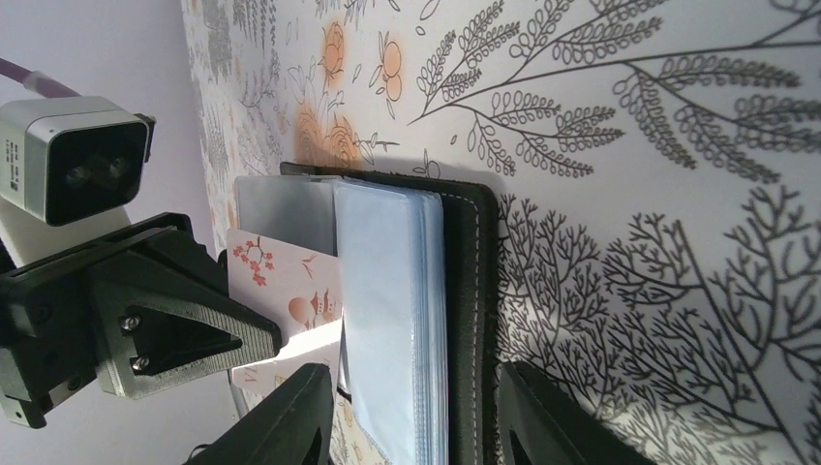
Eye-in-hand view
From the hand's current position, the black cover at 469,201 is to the right.
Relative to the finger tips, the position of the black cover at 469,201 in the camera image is higher.
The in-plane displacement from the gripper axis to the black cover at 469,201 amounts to 10 mm to the right and 38 mm up.
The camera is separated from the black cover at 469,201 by 94 mm.
